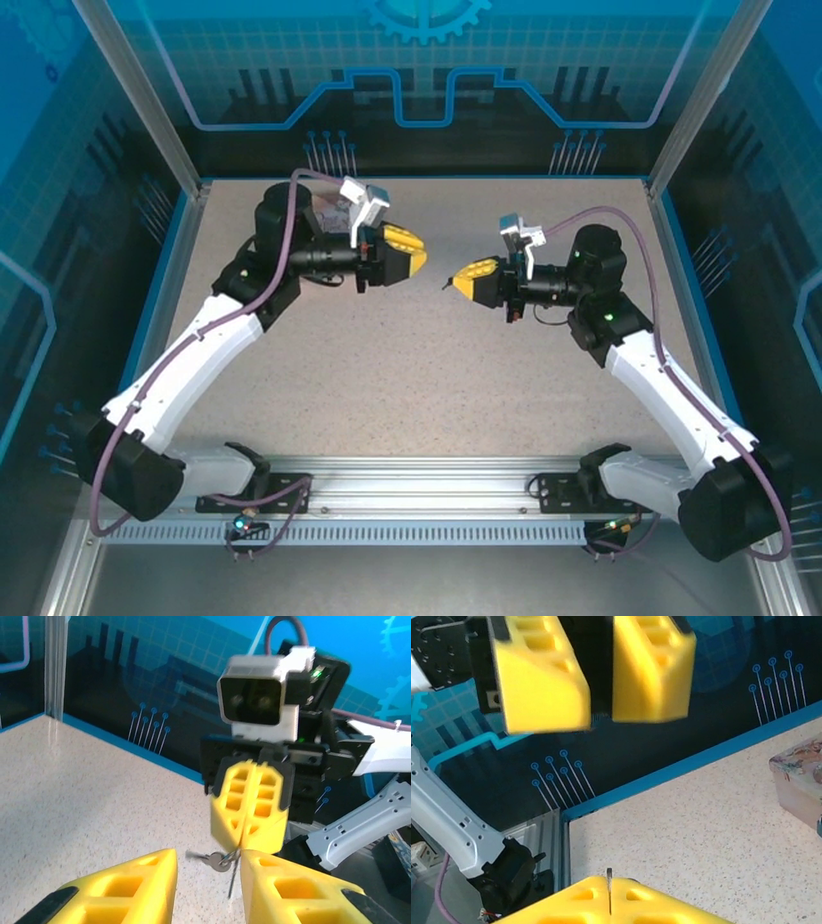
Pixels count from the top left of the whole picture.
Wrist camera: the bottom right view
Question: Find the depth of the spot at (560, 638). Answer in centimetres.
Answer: 12.2 centimeters

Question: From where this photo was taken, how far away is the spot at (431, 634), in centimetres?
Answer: 25.4 centimeters

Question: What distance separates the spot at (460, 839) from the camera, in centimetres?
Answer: 44.5 centimeters

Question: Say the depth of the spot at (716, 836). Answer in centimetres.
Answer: 57.3 centimeters

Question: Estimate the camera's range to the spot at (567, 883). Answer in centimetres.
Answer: 61.4 centimeters

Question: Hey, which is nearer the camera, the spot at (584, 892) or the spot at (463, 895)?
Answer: the spot at (584, 892)

